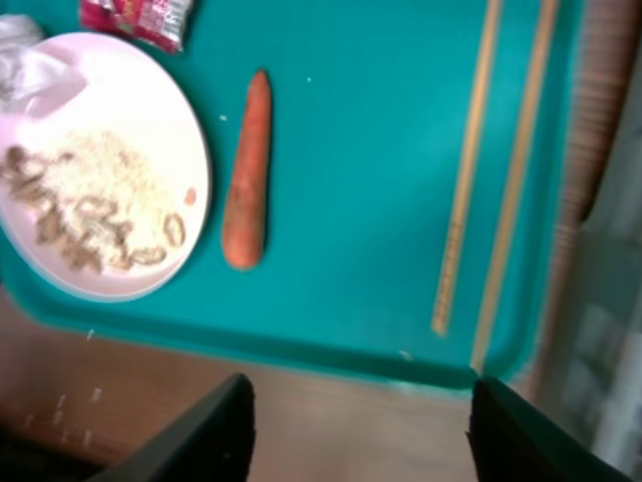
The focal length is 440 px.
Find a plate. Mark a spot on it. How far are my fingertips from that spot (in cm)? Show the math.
Where the fingertips would meet: pixel (360, 398), depth ~ 9.5 cm
Plate: pixel (131, 105), depth ~ 30.4 cm
Ahead = object depth - fingertip depth = 30.4 - 9.5 = 20.9 cm
Right of the fingertips ~ -16.2 cm
Down from the fingertips ~ -12.9 cm
Total distance = sqrt(ahead**2 + right**2 + down**2) = sqrt(20.9**2 + (-16.2)**2 + (-12.9)**2) = 29.4 cm
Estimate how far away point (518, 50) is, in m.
0.26
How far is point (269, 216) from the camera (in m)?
0.31
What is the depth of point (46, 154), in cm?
32.6
